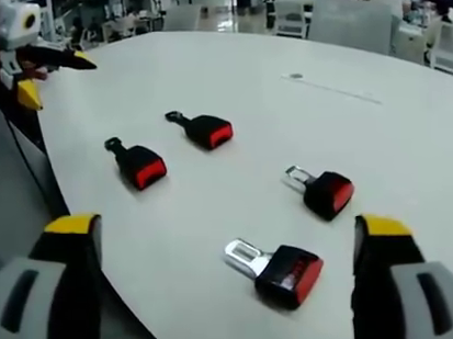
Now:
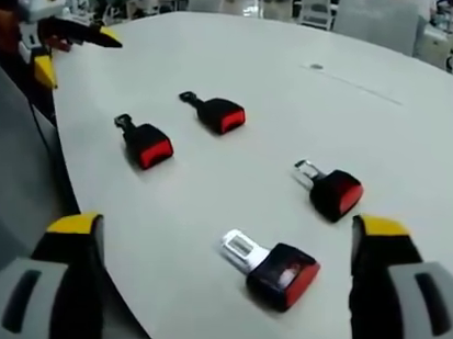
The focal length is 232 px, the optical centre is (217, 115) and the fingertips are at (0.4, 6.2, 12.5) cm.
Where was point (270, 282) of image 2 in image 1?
[279, 283]
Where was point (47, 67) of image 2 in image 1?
[31, 89]
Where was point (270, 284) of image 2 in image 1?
[279, 284]
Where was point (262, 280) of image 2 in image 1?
[271, 281]
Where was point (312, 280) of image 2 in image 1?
[317, 276]
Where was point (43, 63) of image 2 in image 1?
[26, 86]
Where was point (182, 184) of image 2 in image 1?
[178, 201]
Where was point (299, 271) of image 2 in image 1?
[305, 269]
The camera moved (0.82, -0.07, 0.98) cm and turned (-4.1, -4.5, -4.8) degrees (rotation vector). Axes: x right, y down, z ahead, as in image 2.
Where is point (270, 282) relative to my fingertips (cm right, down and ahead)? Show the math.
Same point in image 1: (279, 283)
Lens distortion: too large to triangulate
Estimated depth ≈ 13.4 cm
Right of the camera ≈ 3.9 cm
Down from the camera ≈ 12.2 cm
Offset = (right, down, depth) − fingertips = (3.9, 12.2, 13.4) − (0.4, 6.2, 12.5) = (3.5, 6.0, 0.9) cm
Between the fingers? no
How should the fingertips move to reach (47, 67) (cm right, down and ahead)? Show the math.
Same point in image 1: (31, 89)
Lens distortion: too large to triangulate
Estimated depth ≈ 21.8 cm
Right of the camera ≈ -20.3 cm
Down from the camera ≈ -5.8 cm
Offset = (right, down, depth) − fingertips = (-20.3, -5.8, 21.8) − (0.4, 6.2, 12.5) = (-20.7, -12.0, 9.3) cm
Between the fingers? no
